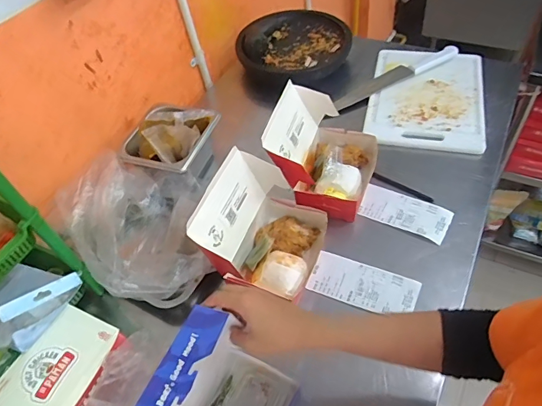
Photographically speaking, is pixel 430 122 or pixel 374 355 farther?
pixel 430 122

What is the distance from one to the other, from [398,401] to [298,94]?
1.790 ft

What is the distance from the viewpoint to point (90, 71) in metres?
0.843

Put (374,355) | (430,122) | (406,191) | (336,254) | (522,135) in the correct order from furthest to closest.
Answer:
1. (522,135)
2. (430,122)
3. (406,191)
4. (336,254)
5. (374,355)

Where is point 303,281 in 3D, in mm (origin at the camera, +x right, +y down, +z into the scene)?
(53, 126, 676)

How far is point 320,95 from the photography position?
0.799 metres

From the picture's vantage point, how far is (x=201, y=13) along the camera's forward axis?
114.6cm

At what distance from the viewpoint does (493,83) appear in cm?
111.8

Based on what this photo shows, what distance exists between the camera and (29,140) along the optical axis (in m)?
0.783

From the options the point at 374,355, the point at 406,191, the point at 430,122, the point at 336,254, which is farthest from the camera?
the point at 430,122

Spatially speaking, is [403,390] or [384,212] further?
[384,212]

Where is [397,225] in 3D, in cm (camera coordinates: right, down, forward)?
(23.0, 4.0, 75.4)

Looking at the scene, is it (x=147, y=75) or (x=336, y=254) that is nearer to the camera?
(x=336, y=254)

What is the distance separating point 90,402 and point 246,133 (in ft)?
2.147

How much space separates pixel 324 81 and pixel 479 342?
2.399ft

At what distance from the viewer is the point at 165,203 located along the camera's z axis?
78.9 centimetres

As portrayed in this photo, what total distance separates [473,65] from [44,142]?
3.186ft

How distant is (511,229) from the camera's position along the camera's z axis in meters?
1.529

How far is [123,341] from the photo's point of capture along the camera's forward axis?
2.069 feet

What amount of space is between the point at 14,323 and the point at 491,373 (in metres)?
0.612

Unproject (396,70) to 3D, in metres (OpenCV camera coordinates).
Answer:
(0.311, -0.327, 1.027)

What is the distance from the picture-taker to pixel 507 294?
5.408 ft

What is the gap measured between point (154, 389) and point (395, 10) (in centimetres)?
240.4
